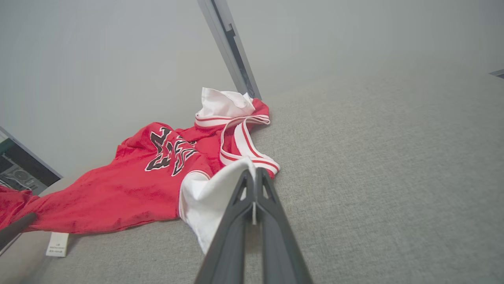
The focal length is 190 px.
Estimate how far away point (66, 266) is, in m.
0.23
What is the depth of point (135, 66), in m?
0.63
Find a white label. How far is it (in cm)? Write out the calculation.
Position in the image: (58, 241)
Edge pixels: (55, 256), (59, 232)
Size in pixels = √((59 - 55)² + (256 - 232)²) = 24 px
Physical size ≈ 3.0 cm
Distance from the camera = focal length × physical size / size in pixels = 190 × 3.0 / 24 = 23.8 cm
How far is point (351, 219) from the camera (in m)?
0.15
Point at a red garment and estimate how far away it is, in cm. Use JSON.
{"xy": [121, 197], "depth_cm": 27.3}
